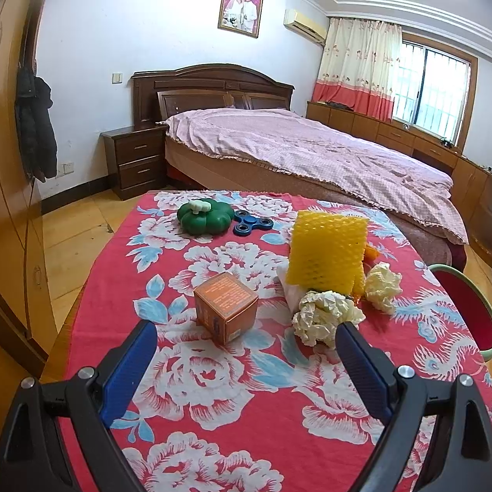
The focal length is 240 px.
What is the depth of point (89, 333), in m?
0.211
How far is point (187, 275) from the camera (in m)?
0.298
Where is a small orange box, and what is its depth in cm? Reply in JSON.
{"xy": [225, 304], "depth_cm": 21.2}
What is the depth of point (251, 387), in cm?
19.3
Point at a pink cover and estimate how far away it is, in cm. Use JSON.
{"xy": [424, 193], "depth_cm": 81.2}
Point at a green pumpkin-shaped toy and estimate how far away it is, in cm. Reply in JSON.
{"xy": [202, 216], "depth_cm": 36.3}
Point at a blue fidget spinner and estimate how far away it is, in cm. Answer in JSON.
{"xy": [249, 221], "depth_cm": 39.6}
